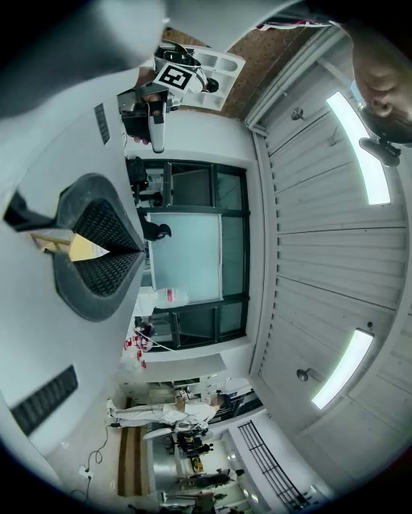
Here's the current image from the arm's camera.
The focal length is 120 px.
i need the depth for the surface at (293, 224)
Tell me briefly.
Maybe 1.60 metres.
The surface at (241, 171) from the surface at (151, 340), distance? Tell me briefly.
Estimated: 3.67 metres.
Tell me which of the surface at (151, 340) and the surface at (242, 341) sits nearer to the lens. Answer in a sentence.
That's the surface at (151, 340).
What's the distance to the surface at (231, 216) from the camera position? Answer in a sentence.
Its depth is about 2.24 metres.
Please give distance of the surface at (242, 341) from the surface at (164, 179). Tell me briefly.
3.49 metres
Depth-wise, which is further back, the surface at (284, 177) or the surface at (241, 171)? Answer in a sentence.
The surface at (241, 171), it's more distant.
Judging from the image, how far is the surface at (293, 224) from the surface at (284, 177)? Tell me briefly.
~0.81 metres
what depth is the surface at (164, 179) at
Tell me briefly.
Looks like 1.80 metres.
